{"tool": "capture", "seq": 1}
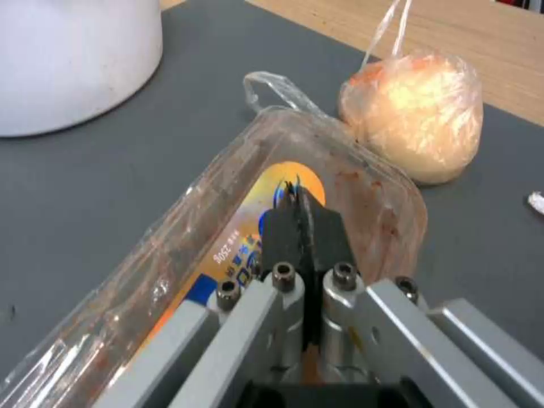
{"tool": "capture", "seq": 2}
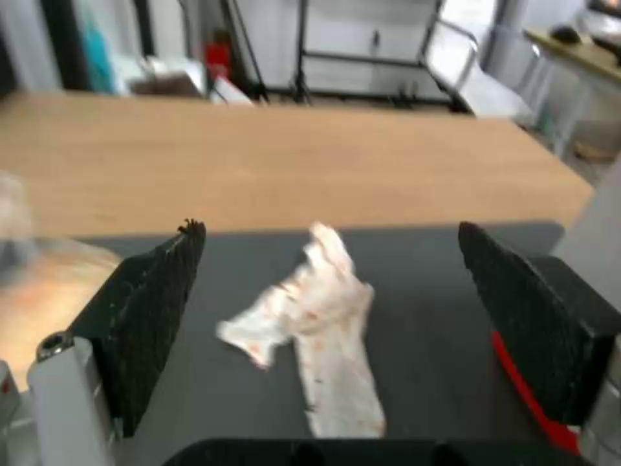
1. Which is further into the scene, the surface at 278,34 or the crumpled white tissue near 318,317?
The surface at 278,34 is deeper.
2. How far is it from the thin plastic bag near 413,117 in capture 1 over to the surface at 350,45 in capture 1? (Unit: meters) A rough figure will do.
Best guess: 0.16 meters.
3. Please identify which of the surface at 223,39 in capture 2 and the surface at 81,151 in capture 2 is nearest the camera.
Looks like the surface at 81,151 in capture 2.
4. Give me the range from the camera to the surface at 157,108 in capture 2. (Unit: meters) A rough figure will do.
The camera is 0.43 meters from the surface at 157,108 in capture 2.
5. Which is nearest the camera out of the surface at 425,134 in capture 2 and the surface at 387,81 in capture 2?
The surface at 425,134 in capture 2 is the nearer one.
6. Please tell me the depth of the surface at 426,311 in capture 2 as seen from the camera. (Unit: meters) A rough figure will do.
That's 0.26 meters.
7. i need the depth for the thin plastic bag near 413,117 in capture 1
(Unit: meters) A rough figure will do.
Around 0.18 meters.
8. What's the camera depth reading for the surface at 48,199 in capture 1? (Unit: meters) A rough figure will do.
The surface at 48,199 in capture 1 sits about 0.19 meters away.
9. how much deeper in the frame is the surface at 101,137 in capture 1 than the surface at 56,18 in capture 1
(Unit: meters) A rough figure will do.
Roughly 0.04 meters.
